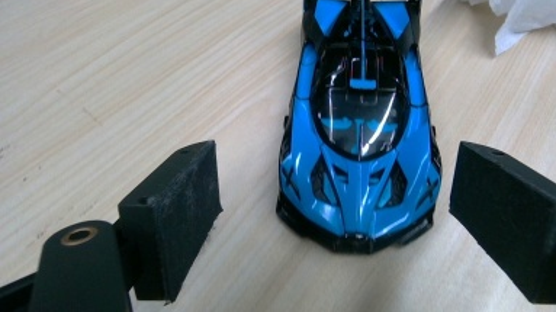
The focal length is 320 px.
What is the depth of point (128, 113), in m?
0.175
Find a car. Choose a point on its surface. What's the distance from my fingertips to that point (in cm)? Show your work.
Where the fingertips would meet: pixel (334, 158), depth ≈ 11.4 cm
Car: pixel (360, 173), depth ≈ 12.9 cm
Ahead = object depth - fingertip depth = 12.9 - 11.4 = 1.5 cm
Right of the fingertips ≈ 1.2 cm
Down from the fingertips ≈ 0.7 cm
Total distance = sqrt(ahead^2 + right^2 + down^2) = sqrt(1.5^2 + 1.2^2 + 0.7^2) = 2.0 cm
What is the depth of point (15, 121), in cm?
17.3
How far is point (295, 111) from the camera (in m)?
0.145
